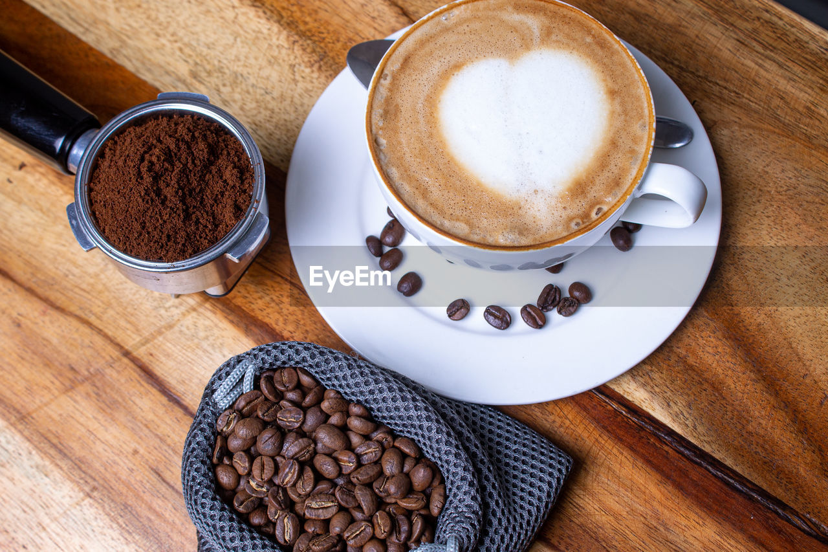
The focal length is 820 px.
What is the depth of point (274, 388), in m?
0.30
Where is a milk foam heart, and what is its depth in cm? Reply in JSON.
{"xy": [524, 120], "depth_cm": 26.9}
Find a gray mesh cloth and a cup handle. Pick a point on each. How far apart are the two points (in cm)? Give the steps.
Gray mesh cloth: at (443, 431), depth ≈ 28.1 cm
Cup handle: at (667, 197), depth ≈ 26.8 cm
Offset across the image ≈ 10.8 cm
Depth offset = 28.1 − 26.8 = 1.3 cm
Straight-line distance = √(offset across the image² + depth offset²) = √(10.8² + 1.3²) = 10.9 cm
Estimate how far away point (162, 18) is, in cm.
33.8
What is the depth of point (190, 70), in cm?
33.7
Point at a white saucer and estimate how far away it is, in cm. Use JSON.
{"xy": [473, 343], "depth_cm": 30.0}
